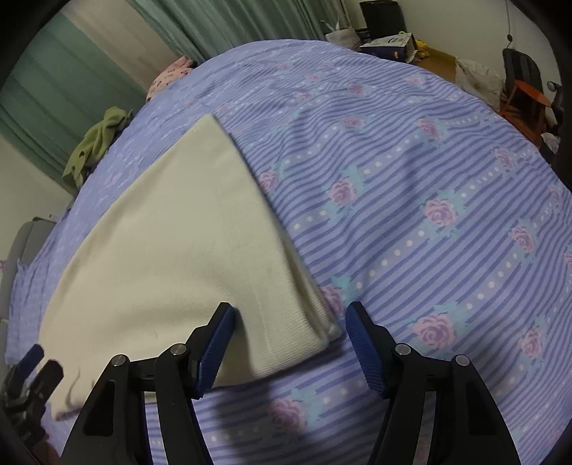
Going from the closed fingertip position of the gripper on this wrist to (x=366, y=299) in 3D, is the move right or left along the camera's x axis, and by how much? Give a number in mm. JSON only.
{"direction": "right", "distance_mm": 34}

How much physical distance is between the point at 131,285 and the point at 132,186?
127mm

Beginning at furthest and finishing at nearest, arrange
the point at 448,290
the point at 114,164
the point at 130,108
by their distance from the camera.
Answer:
1. the point at 130,108
2. the point at 114,164
3. the point at 448,290

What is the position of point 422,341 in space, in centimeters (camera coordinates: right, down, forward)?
(5.7, 4.1, 7.5)

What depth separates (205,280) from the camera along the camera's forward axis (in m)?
0.113

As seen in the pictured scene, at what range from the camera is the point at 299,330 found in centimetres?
8.5

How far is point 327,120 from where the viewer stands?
0.155 m

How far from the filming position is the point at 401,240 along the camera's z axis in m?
0.098

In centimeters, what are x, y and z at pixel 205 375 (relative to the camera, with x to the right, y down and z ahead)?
(-2.9, 4.5, 6.3)

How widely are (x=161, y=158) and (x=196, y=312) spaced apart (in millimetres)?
178

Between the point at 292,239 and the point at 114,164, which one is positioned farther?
the point at 114,164

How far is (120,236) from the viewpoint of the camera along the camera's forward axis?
0.182 metres

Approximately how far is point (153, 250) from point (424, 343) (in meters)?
0.180

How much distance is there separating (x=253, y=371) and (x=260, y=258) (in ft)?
0.177

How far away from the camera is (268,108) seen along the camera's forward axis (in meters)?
0.199

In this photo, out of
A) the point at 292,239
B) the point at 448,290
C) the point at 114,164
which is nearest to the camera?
the point at 448,290

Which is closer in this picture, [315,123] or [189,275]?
[189,275]

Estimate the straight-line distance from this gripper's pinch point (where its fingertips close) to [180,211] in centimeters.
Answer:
10.6

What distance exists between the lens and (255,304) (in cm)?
9.8

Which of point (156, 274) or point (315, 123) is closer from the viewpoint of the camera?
point (156, 274)

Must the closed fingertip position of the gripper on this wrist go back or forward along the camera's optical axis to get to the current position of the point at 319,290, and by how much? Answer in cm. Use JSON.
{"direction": "back", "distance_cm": 2.7}

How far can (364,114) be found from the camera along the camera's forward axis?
0.476ft

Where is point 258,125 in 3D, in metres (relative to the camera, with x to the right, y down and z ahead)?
(-0.030, -0.115, 0.188)

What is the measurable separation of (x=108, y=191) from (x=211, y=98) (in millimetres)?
249

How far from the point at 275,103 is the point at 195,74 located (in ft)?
2.410

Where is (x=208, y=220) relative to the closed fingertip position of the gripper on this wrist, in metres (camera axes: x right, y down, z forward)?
(-0.052, -0.053, 0.003)

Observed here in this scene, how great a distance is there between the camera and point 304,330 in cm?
8.5
